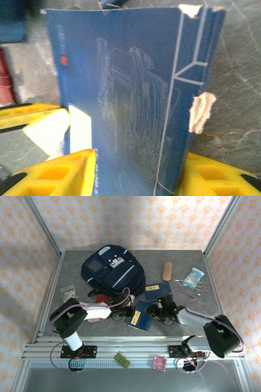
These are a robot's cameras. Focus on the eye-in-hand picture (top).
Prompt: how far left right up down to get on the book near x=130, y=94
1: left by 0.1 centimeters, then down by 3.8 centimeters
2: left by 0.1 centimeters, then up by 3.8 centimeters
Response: 2

